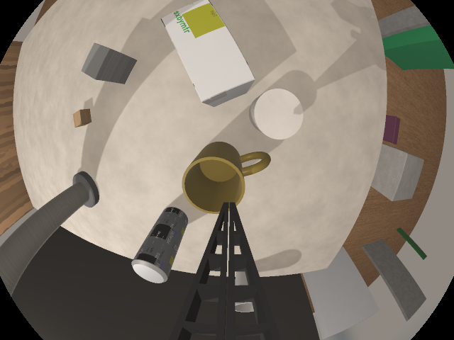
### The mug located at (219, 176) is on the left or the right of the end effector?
left

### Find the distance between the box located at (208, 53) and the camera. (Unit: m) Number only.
0.106

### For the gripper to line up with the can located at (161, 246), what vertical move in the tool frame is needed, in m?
0.104 down

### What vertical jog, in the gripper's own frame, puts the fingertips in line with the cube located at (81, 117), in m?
0.076 up

